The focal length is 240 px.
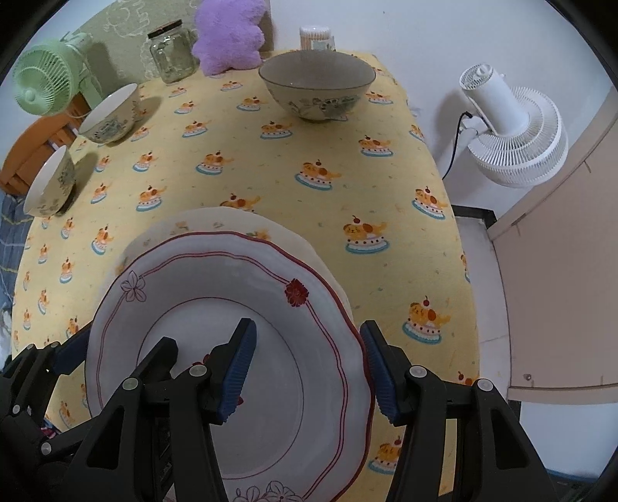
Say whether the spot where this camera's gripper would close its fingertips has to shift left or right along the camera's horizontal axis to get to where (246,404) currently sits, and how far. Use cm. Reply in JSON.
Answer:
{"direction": "left", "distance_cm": 3.5}

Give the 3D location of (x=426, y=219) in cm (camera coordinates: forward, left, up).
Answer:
(20.4, -11.3, 4.3)

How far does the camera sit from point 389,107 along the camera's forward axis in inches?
10.50

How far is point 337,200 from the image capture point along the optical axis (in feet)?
0.686

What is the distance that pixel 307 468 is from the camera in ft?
0.276

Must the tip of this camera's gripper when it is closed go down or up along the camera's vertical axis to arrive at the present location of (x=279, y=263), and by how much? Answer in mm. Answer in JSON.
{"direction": "up", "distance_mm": 37}

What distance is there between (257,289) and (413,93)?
0.633 metres

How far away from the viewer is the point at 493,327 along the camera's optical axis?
84.4 cm

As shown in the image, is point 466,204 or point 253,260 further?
point 466,204

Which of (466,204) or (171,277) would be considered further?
(466,204)

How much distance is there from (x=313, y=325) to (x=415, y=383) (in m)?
0.052

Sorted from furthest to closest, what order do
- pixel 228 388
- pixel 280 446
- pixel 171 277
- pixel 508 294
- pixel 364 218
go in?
pixel 508 294
pixel 364 218
pixel 171 277
pixel 280 446
pixel 228 388

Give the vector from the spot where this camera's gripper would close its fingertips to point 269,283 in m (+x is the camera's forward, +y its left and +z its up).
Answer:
(-0.013, 0.020, 0.027)

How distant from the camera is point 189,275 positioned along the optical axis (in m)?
0.124

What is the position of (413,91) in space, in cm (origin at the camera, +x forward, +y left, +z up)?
(44.2, -27.1, 44.0)

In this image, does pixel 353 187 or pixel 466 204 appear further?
pixel 466 204

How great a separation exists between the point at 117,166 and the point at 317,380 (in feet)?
1.220

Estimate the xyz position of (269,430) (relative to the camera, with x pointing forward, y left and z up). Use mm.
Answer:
(106, 21, -90)

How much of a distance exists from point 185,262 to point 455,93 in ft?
2.330

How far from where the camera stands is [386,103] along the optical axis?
0.269 meters

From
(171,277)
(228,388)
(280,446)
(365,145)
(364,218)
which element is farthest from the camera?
(365,145)

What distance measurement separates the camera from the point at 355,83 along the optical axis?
7.59 inches

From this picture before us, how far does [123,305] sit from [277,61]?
11.61 inches

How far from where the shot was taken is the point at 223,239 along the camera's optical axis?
0.118 metres

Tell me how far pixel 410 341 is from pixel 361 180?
0.503 ft

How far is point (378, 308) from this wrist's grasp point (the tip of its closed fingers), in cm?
7.2
